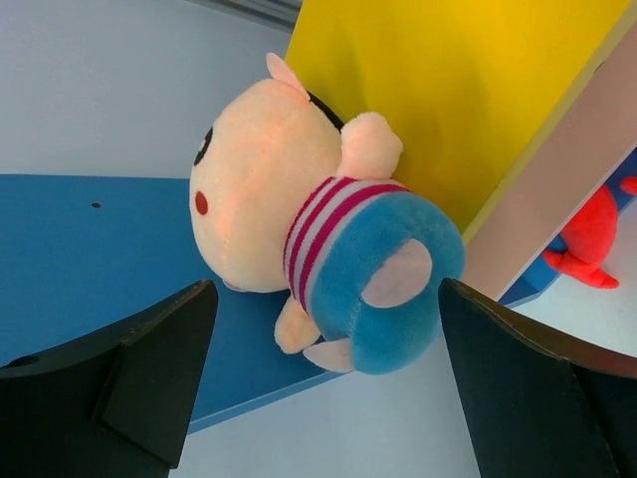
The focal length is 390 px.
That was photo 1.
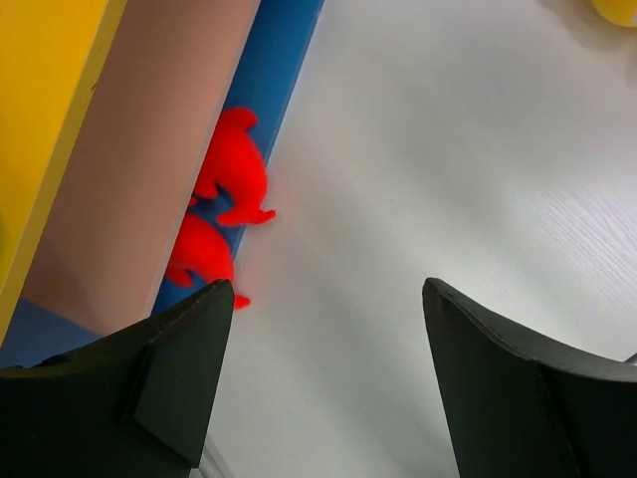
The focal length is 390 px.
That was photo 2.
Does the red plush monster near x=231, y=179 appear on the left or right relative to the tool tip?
left
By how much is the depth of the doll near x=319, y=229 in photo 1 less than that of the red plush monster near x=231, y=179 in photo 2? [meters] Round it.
0.28 metres
